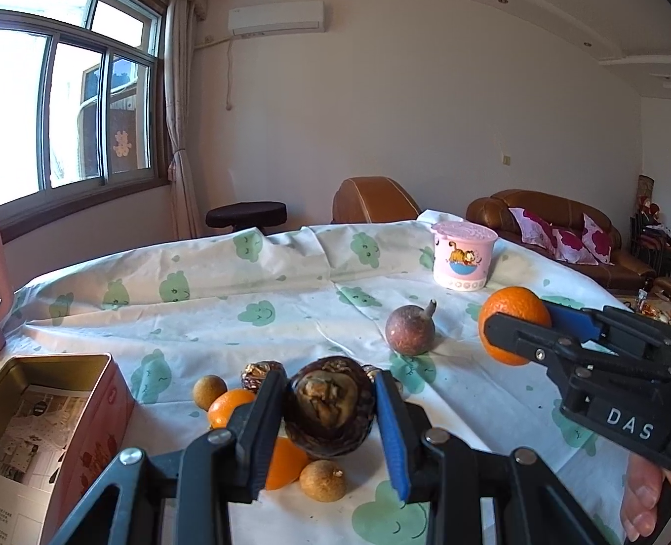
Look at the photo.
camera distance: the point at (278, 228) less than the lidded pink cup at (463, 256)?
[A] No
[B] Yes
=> A
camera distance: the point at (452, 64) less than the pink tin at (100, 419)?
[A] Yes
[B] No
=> B
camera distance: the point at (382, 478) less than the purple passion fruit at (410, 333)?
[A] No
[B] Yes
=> B
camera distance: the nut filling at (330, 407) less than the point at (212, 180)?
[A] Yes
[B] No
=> A
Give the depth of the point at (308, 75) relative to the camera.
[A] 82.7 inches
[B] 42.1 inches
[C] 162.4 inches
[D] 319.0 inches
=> A
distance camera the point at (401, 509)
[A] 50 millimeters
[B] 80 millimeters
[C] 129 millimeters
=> C
